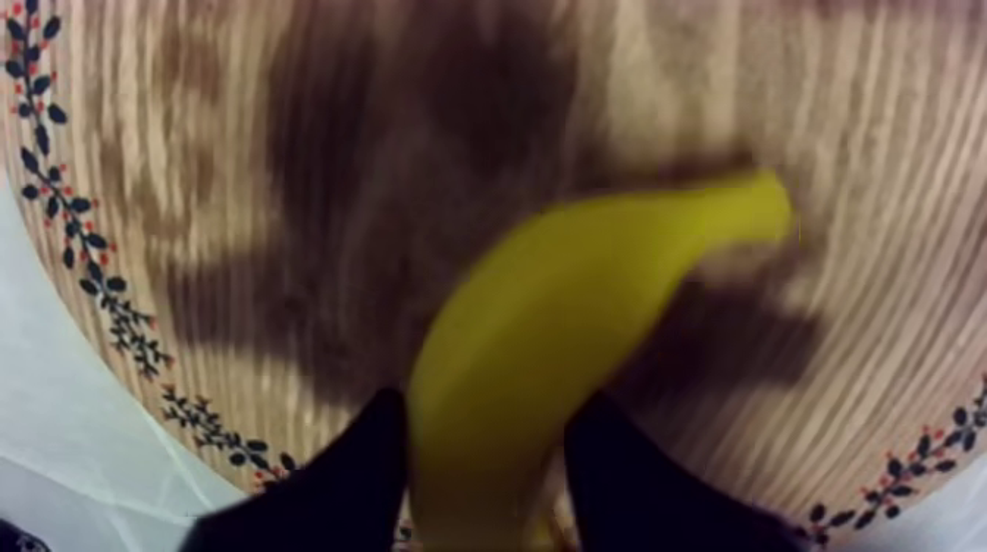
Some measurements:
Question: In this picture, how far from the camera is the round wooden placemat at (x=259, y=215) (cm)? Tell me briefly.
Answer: About 12.1cm.

